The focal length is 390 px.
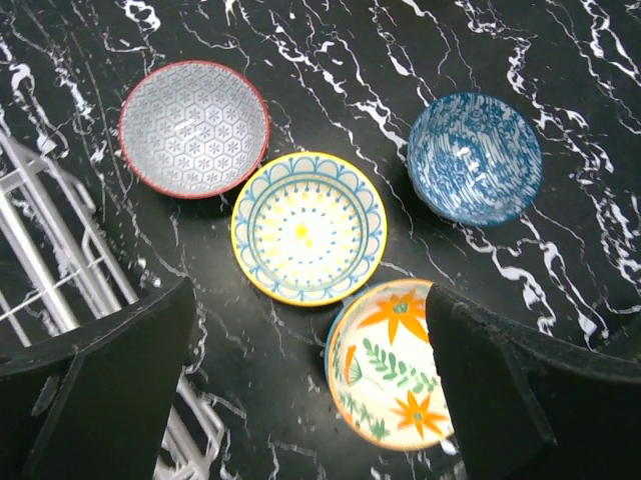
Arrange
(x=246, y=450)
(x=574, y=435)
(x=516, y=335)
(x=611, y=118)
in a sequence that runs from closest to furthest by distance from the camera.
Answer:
(x=574, y=435) → (x=516, y=335) → (x=246, y=450) → (x=611, y=118)

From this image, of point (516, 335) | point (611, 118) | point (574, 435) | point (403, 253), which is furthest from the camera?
point (611, 118)

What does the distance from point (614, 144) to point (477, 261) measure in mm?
203

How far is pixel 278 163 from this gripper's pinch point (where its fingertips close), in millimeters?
186

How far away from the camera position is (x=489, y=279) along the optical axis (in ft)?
1.22

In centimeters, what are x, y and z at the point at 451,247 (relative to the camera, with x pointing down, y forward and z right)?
(0.5, 37.2, 13.1)

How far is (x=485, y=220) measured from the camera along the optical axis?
1.058 feet

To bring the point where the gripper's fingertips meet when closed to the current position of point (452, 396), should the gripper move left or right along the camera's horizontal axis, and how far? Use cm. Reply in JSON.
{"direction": "right", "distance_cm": 4.4}

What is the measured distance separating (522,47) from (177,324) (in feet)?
1.50

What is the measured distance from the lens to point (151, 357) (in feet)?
0.36

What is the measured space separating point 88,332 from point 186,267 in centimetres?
26.0

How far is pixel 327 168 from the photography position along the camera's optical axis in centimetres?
32.5

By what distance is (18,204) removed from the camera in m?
0.34

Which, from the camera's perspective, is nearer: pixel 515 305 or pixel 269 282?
pixel 269 282

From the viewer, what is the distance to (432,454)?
0.34 metres

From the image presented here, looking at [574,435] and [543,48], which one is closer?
[574,435]

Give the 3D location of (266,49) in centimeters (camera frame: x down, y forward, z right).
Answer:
(-19.3, 39.0, -4.6)

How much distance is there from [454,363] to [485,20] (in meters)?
0.43

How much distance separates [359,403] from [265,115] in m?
0.24

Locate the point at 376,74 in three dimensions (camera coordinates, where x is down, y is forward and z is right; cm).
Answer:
(-17.0, 39.5, 6.4)

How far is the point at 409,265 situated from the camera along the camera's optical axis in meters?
0.37

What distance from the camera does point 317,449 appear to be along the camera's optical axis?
0.33 meters

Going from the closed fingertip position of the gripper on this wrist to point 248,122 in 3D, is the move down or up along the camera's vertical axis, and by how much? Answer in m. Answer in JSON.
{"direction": "up", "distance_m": 0.120}

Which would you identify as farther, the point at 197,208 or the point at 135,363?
the point at 197,208

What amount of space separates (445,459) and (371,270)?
0.19 meters

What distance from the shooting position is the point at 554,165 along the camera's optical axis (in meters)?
0.40

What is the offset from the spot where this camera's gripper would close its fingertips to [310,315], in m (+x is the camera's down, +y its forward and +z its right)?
(0.046, 0.201, 0.000)
